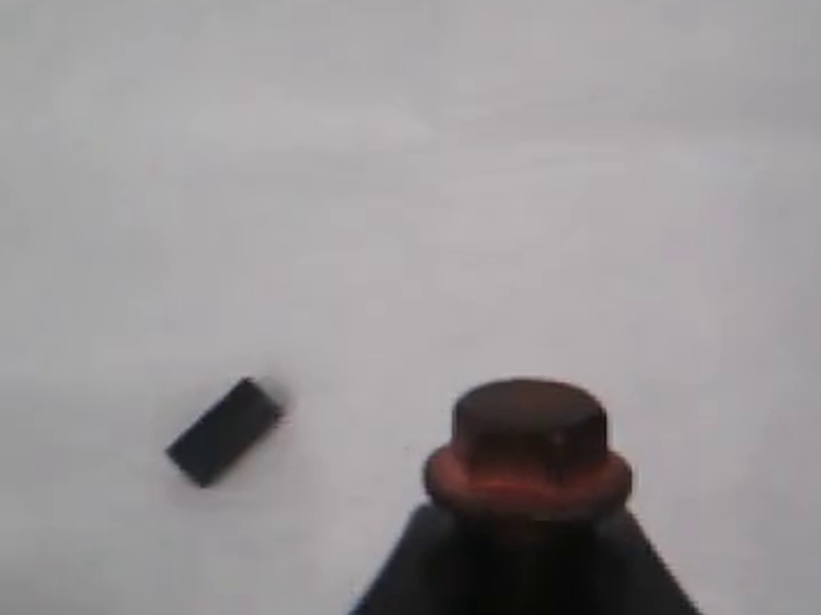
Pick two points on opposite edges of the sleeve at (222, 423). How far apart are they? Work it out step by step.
True size ≈ 1.7 cm
Endpoints: (207, 407), (249, 450)
Apparent size = sqrt((249 - 207)^2 + (450 - 407)^2) = 60 px
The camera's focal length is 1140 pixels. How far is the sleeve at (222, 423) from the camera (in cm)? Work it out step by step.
Distance = focal length * true size / apparent size = 1140 * 1.7 / 60 = 32.3 cm
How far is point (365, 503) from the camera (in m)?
0.318
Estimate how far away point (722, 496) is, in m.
0.305
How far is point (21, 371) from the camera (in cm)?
35.5
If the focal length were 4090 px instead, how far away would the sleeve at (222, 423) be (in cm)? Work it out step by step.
Distance = focal length * true size / apparent size = 4090 * 1.7 / 60 = 115.9 cm
